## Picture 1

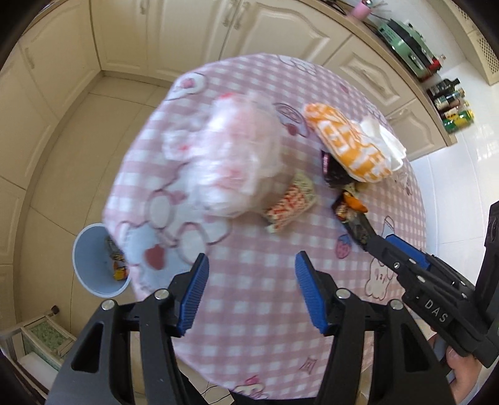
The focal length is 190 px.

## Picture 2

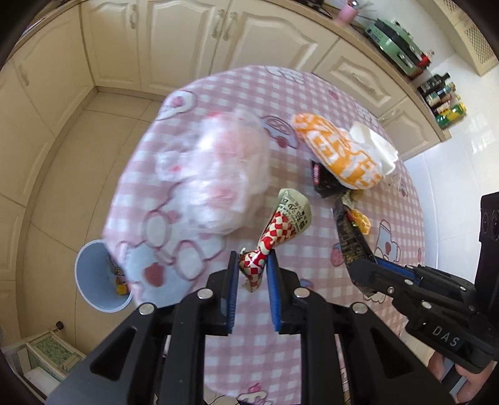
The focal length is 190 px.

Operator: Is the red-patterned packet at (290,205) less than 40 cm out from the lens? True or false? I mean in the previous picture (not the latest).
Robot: True.
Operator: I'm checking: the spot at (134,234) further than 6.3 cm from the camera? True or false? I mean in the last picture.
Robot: True.
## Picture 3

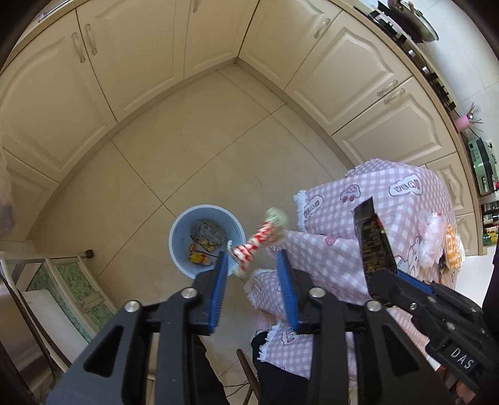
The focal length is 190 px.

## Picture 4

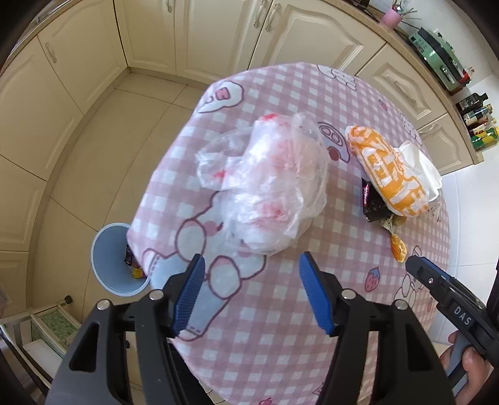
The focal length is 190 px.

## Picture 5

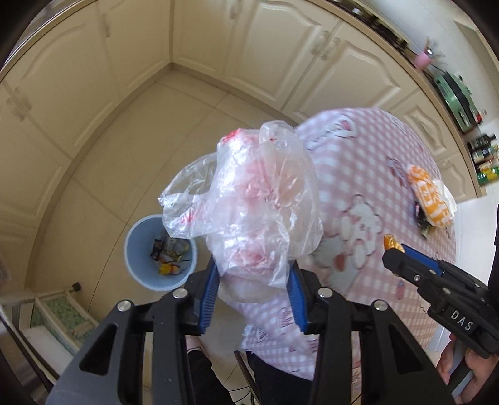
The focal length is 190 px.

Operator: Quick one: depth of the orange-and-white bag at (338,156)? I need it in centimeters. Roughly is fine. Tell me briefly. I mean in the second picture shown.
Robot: It's roughly 20 cm from the lens.
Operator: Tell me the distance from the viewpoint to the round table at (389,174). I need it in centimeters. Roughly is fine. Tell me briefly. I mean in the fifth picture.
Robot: I'd say 25 cm.
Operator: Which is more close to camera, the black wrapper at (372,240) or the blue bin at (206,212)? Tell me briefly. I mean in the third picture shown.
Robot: the black wrapper
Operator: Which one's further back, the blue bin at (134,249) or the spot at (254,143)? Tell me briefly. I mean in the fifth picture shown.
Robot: I'd go with the blue bin at (134,249).
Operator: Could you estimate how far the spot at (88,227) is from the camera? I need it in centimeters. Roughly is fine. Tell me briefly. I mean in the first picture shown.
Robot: Its depth is about 46 cm.
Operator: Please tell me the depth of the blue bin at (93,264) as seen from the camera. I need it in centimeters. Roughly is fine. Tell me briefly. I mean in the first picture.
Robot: It's roughly 54 cm from the lens.
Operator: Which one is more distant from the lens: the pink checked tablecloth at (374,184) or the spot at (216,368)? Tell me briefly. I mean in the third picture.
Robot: The spot at (216,368) is further away.
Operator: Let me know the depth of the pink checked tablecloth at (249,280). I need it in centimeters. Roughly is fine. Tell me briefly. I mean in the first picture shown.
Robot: Roughly 17 cm.
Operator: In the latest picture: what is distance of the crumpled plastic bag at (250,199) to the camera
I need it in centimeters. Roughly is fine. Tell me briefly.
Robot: Roughly 10 cm.
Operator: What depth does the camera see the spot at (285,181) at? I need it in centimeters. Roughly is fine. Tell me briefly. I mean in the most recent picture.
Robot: Looks like 10 cm.
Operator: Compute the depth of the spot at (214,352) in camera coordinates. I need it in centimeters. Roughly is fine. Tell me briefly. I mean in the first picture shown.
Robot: Close to 14 cm.
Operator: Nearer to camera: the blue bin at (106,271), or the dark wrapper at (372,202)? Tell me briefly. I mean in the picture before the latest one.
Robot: Looks like the dark wrapper.
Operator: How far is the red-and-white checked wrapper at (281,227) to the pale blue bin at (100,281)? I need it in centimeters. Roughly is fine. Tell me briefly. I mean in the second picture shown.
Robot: My estimate is 82 cm.
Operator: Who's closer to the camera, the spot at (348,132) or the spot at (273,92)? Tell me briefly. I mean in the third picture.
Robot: The spot at (348,132), it seems.
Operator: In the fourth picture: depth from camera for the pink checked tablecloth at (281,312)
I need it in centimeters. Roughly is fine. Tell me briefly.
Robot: It's roughly 15 cm from the lens.
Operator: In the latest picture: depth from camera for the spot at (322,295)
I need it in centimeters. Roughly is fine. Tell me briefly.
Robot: The camera is 7 cm from the spot at (322,295).
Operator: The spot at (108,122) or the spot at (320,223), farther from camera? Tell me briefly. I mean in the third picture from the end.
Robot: The farther one is the spot at (108,122).
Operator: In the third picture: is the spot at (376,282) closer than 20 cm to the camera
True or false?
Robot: True.
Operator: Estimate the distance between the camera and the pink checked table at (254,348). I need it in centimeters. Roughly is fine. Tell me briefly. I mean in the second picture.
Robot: Maybe 15 cm.
